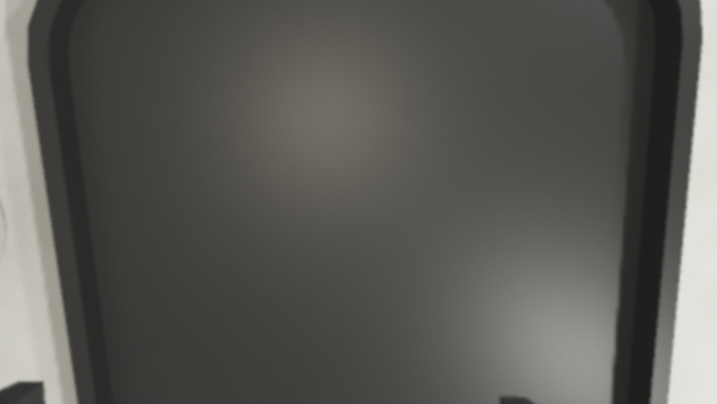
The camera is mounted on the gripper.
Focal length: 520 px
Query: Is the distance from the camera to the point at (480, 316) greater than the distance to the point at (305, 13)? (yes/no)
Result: yes
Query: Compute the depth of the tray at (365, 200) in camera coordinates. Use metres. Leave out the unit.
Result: 0.232
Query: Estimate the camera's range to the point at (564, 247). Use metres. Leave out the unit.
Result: 0.246
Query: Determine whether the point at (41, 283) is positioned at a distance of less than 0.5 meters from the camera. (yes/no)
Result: yes
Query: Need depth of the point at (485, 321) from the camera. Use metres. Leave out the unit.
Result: 0.251
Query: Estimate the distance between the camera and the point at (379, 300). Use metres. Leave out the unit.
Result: 0.244
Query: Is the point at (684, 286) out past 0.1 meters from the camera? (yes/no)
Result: yes
